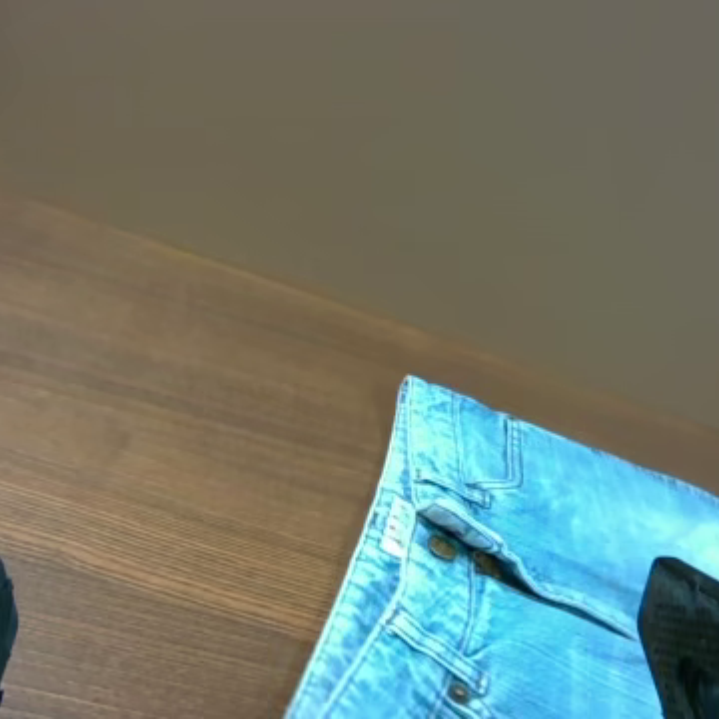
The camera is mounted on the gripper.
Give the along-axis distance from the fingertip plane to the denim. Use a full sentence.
Along where the gripper points, the separation between its tips and the denim is 152 mm.

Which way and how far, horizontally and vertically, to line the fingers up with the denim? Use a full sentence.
To aim the arm at the denim, jog it 57 mm right and 189 mm down.

